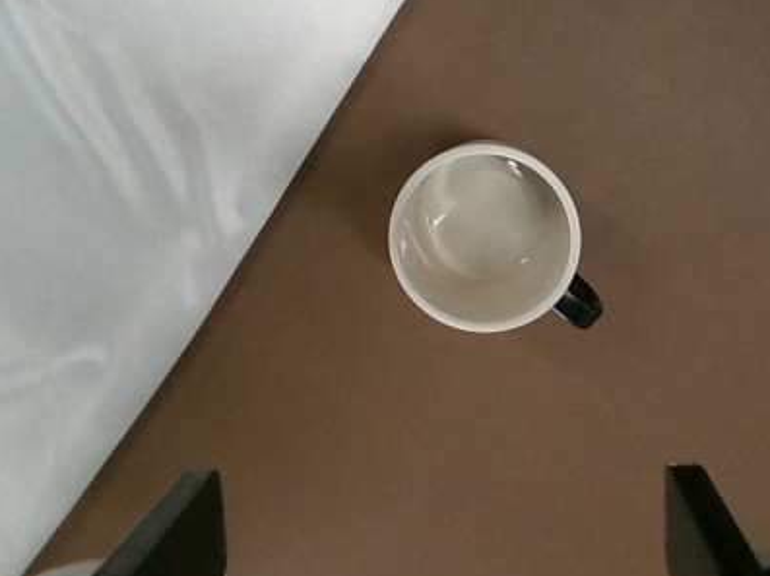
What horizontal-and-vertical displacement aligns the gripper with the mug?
0.7 cm to the right / 1.0 cm up
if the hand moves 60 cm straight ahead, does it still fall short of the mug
Nope
